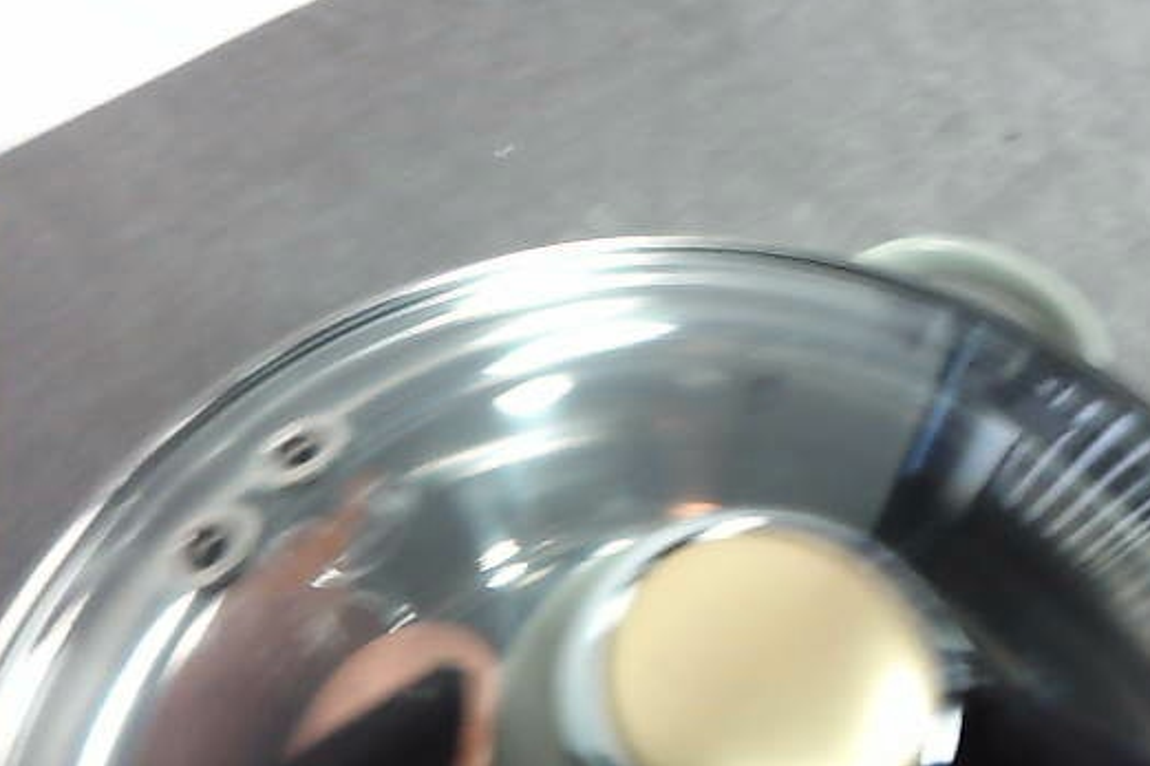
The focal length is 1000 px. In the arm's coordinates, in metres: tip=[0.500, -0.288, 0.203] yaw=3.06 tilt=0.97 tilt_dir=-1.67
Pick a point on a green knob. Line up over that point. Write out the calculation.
Green knob: at (778, 694)
Going straight down, the gripper lands at: (702, 689)
Gap right in the image ≈ 0.009 m
Gap up in the image ≈ -0.006 m
Image right, in the arm's axes = (cos(yaw), sin(yaw)) = (cos(3.06), sin(3.06)) = (-0.997, 0.082)
Image up, in the arm's axes = (-sin(yaw), cos(yaw)) = (-0.082, -0.997)
Move = gap right × image right + gap up × image up = 0.009 × (-0.997, 0.082) + (-0.006) × (-0.082, -0.997) = (-0.008, 0.007) m
Goal = tip + move = (0.500, -0.288) + (-0.008, 0.007) = (0.492, -0.281) m
Length of the move = √((-0.008)² + 0.007²) = 0.011 m
Lined up before the move (within 0.02 m)? 0.011 < 0.02, so yes
